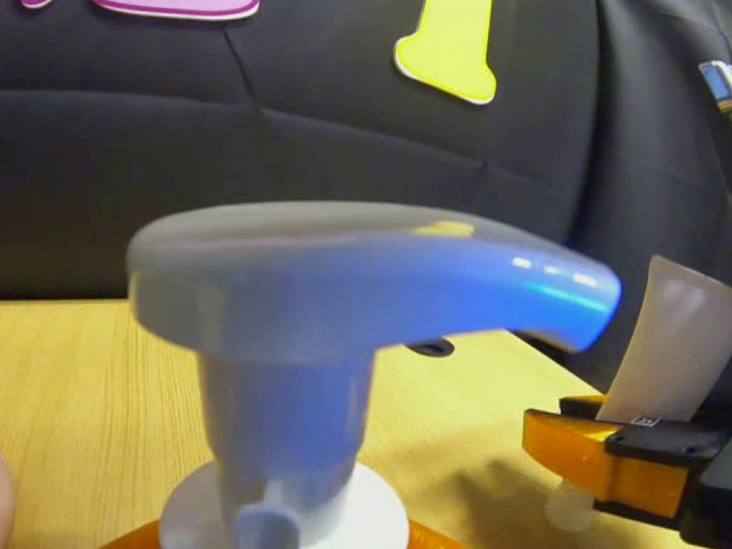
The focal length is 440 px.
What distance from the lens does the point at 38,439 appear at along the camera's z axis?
19.9 centimetres

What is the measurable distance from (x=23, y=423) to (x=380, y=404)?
264mm

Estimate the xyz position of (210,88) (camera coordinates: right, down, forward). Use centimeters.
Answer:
(-13.0, -19.2, 34.4)

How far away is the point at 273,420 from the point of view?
0.054m

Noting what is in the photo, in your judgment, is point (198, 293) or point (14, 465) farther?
point (14, 465)

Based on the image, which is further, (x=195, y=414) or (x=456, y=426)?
(x=456, y=426)

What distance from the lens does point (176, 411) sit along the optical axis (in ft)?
0.888

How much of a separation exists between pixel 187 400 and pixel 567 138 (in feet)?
2.137

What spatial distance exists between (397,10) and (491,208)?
318 mm

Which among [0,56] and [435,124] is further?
[435,124]

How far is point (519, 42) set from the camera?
0.488m

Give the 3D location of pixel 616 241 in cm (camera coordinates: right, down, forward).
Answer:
(42.6, -7.1, 65.4)

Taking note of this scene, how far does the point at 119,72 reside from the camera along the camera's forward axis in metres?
0.294

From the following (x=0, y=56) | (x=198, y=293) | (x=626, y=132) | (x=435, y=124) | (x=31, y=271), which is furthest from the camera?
(x=626, y=132)

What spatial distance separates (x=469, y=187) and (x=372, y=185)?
146 mm

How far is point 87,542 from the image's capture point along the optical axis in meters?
0.142

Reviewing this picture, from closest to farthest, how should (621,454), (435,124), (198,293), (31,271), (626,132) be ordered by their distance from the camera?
(198,293) → (621,454) → (31,271) → (435,124) → (626,132)

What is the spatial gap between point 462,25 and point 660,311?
0.439 metres

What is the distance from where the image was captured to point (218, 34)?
0.319 metres

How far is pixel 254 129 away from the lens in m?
0.384

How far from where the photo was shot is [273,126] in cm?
39.1

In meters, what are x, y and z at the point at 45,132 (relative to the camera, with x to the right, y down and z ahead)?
(-0.267, -0.151, 0.287)

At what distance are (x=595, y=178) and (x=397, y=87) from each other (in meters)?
0.432
